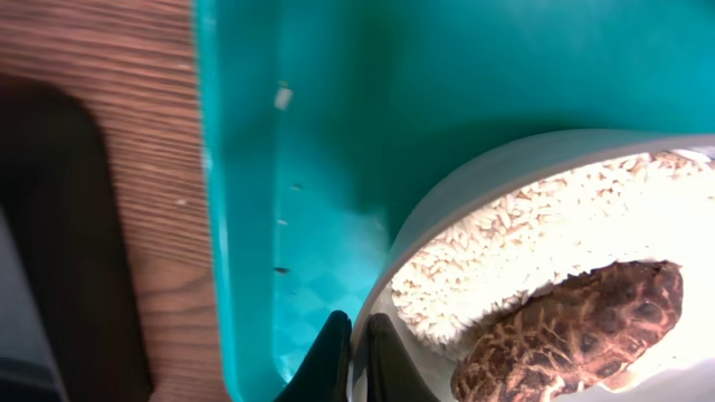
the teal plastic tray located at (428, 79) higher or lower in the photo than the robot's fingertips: higher
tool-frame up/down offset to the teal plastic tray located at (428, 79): 5.9 cm up
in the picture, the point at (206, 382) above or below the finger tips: below
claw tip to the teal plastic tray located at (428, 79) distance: 6.9 cm
